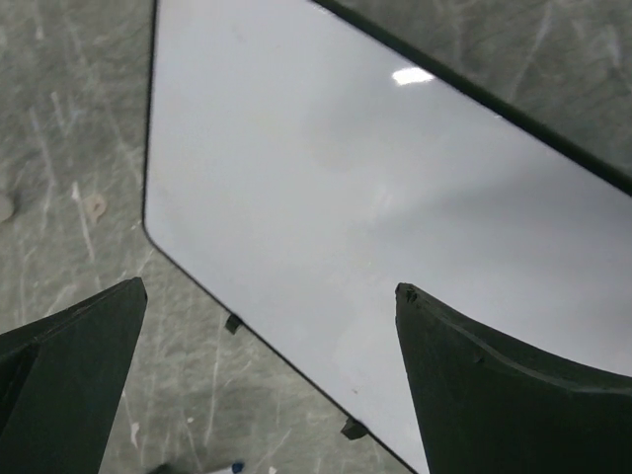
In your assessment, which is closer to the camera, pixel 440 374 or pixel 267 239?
pixel 440 374

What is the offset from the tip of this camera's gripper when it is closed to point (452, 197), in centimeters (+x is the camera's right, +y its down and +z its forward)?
(8.8, -3.9, 7.9)

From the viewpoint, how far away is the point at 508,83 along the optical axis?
0.363 meters

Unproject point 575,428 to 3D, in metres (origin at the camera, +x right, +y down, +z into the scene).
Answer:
(0.034, 0.026, 0.060)

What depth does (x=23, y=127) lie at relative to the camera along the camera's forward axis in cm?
49.9

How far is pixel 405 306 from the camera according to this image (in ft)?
0.453

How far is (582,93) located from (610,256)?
21.0 centimetres

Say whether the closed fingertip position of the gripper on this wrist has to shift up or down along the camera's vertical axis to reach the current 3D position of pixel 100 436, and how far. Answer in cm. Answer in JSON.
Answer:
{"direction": "down", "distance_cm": 3.7}

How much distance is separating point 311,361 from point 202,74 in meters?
0.254

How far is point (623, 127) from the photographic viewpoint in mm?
346

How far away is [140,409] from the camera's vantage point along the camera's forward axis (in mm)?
491

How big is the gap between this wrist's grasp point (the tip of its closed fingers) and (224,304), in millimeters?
284

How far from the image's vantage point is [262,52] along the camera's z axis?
0.246 metres

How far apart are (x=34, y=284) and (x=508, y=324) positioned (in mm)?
540

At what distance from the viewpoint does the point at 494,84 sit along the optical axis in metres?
0.366

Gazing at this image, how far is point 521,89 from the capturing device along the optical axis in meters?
0.361

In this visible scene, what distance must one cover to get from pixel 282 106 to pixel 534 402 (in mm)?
224

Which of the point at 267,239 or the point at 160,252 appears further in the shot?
the point at 160,252

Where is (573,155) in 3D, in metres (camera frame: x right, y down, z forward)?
(0.109, -0.035, 0.189)

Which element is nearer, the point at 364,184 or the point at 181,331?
the point at 364,184

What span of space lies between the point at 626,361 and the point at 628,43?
255mm

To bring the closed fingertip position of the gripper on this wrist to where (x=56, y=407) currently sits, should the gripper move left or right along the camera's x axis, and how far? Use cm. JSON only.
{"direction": "left", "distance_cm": 4.0}

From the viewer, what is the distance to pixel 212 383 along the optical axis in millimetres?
461

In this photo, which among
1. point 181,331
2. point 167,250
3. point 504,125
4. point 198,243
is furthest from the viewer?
point 181,331

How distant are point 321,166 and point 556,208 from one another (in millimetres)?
128

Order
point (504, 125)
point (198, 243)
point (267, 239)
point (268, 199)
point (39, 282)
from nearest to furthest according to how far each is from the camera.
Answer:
point (504, 125)
point (268, 199)
point (267, 239)
point (198, 243)
point (39, 282)

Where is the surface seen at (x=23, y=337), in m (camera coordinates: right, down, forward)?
(-0.064, 0.022, 0.088)
